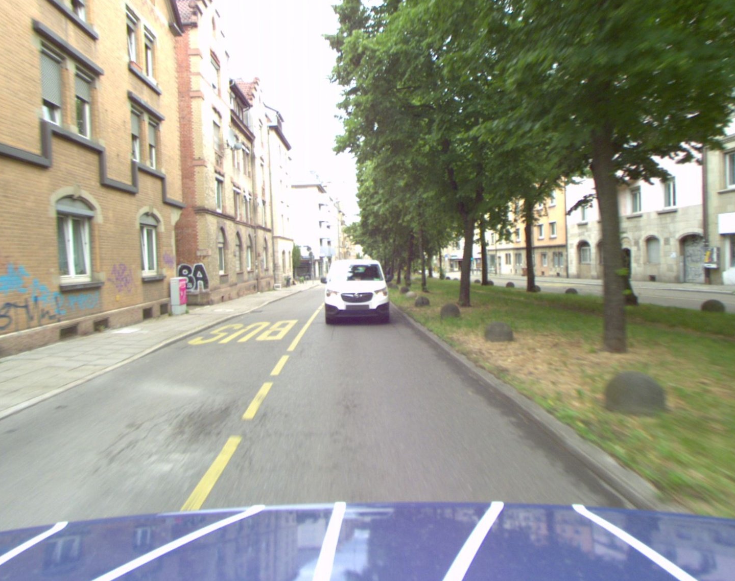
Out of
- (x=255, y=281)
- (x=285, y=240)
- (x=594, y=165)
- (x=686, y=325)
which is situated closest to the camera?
(x=594, y=165)

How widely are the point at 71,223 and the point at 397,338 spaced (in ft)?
28.2

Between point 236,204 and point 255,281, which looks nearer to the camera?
point 236,204

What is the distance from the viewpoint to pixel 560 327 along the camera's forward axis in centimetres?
1023

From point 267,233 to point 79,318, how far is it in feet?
82.7

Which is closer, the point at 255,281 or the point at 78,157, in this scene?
the point at 78,157

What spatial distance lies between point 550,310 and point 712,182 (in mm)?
17238

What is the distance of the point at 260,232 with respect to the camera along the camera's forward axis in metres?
32.9

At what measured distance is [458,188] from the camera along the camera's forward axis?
15.4 m

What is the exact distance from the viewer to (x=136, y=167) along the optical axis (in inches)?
550

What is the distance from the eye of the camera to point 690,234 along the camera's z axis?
26119 mm

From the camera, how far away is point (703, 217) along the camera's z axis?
2505cm

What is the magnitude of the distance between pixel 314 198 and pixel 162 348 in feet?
216

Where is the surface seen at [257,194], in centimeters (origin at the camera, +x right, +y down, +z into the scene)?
(-804, -683, 3256)

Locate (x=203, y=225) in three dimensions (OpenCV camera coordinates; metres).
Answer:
(-7.76, -3.03, 21.12)

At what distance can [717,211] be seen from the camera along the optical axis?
2411 centimetres

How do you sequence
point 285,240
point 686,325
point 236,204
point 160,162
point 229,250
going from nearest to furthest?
point 686,325
point 160,162
point 229,250
point 236,204
point 285,240

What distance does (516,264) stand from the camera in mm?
55396

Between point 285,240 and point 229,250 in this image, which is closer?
point 229,250

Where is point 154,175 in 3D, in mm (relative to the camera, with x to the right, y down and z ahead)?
(-7267, -3907, 15173)

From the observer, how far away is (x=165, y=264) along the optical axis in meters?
16.2

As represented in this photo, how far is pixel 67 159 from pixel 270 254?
26.1m

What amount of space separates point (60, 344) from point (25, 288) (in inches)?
66.2
